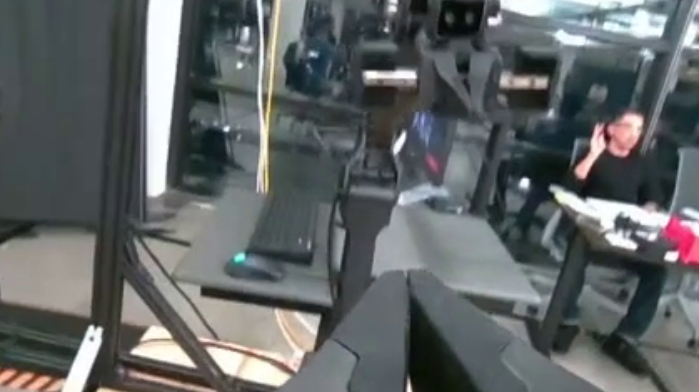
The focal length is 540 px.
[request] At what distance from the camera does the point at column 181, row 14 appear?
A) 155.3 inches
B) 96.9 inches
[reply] A)
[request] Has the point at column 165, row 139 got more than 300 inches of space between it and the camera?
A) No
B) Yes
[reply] A)
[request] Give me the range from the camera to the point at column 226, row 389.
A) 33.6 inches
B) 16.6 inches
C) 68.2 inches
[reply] A)
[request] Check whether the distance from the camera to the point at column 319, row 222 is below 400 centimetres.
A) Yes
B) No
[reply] A)
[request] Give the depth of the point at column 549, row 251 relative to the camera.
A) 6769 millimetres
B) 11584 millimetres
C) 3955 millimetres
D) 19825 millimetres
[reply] C)
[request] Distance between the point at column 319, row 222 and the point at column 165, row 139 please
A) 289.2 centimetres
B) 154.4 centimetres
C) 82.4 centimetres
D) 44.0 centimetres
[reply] A)
